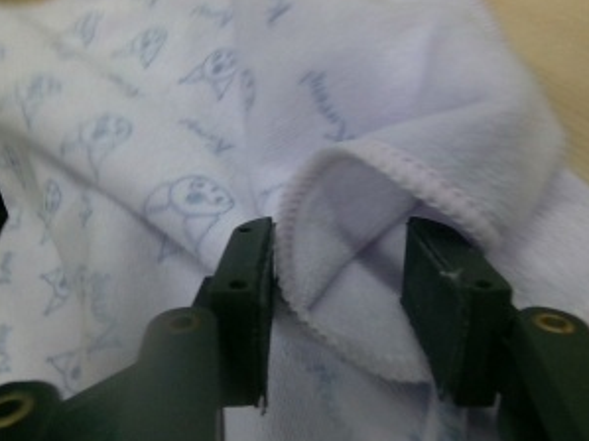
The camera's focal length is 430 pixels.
From the camera's point of view, which is nearer: the surface at (217,115) or the surface at (343,227)? Format: JSON
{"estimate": "surface at (343,227)"}
Tell me the distance from the viewpoint to the surface at (432,136). (Unit: millimeters) Roughly is fine. Format: JSON
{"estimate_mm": 91}
How much distance separates the camera from the surface at (46,333) in millimeters? Roughly is fine. Format: JSON
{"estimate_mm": 147}
Which is the far one, the surface at (582,158) or the surface at (341,406)? Format: JSON
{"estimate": "surface at (582,158)"}
In the actual world, the surface at (46,333) is how far from the surface at (2,38) in millimeters? Roughly is fine. Format: JSON
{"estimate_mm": 135}
